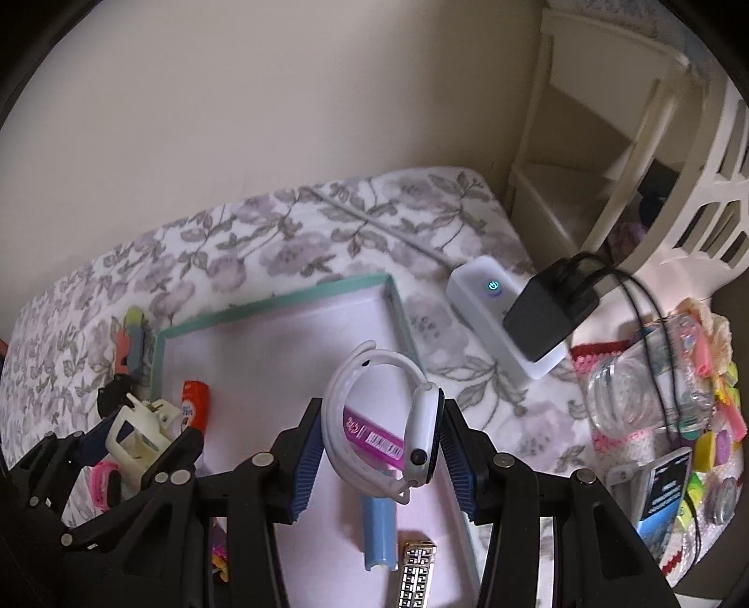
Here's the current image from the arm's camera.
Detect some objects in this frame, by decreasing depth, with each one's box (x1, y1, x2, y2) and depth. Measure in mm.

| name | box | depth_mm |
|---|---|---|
| white tray | [152, 275, 479, 608] | 231 |
| red tube | [181, 380, 210, 436] | 199 |
| pink packet | [343, 407, 404, 470] | 189 |
| black power adapter | [503, 258, 600, 362] | 147 |
| blue plastic tube | [361, 496, 398, 571] | 141 |

